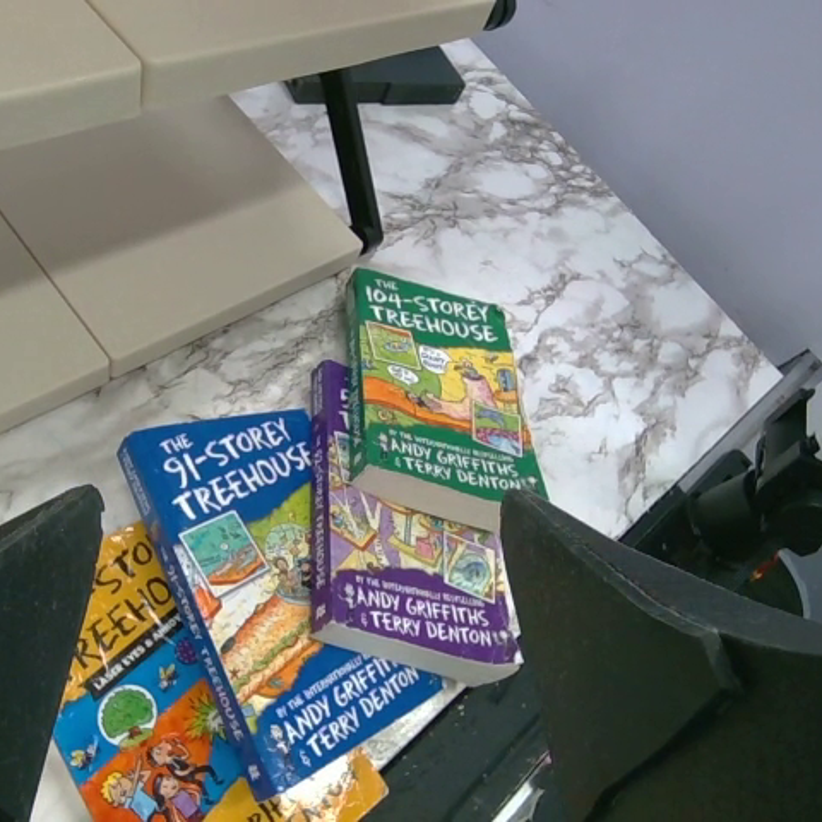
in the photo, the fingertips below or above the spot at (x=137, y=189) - below
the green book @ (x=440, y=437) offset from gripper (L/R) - right 0.079 meters
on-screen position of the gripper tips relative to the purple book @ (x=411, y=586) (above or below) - above
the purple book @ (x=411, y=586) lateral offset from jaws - right 0.054 meters
